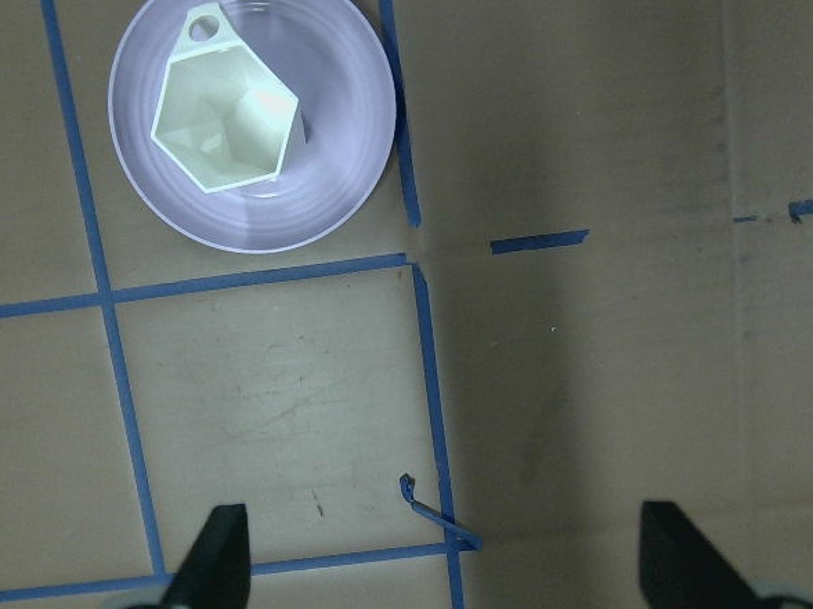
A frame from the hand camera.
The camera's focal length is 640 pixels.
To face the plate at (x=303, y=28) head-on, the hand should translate 8 cm left and 20 cm up.
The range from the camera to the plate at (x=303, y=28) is 45 cm.
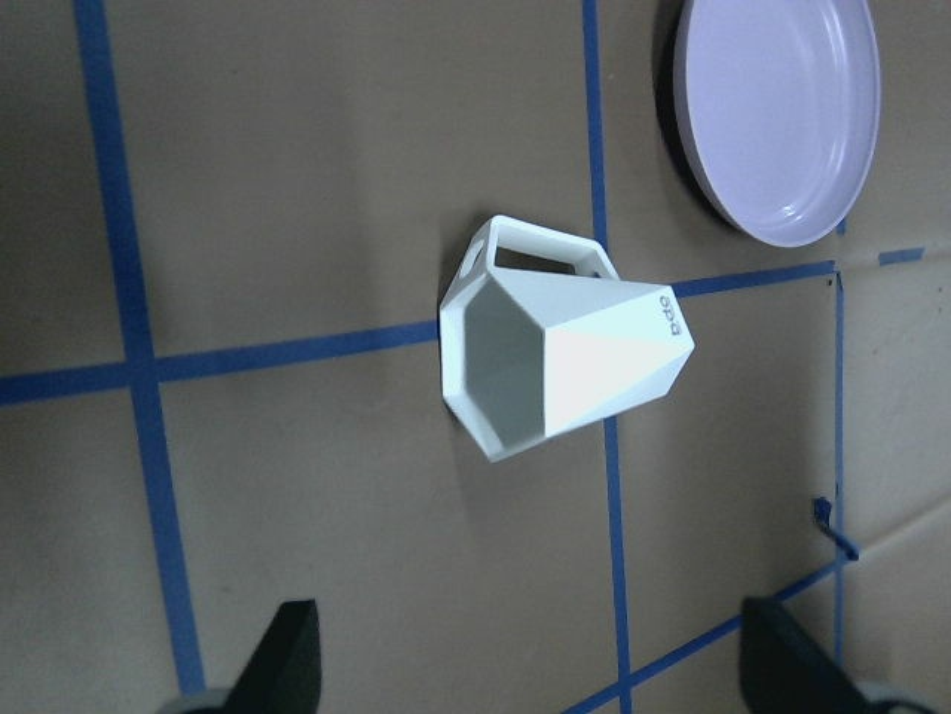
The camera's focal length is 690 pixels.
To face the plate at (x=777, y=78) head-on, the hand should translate 18 cm right and 21 cm up.
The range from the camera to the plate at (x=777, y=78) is 45 cm.
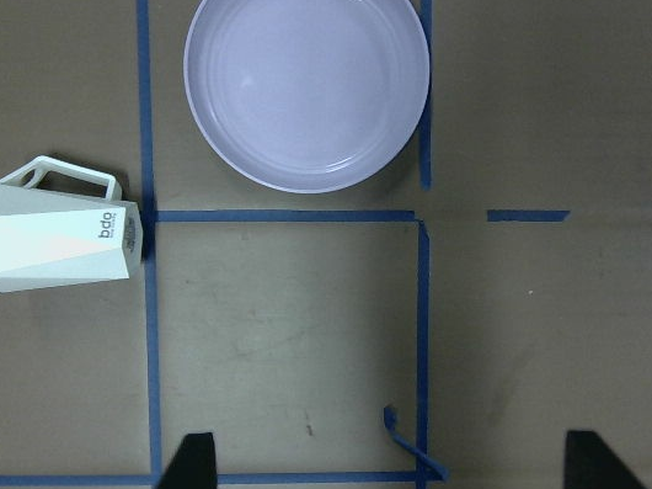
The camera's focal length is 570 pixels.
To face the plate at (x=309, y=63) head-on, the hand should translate 5 cm left and 17 cm up.
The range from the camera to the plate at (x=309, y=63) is 48 cm.
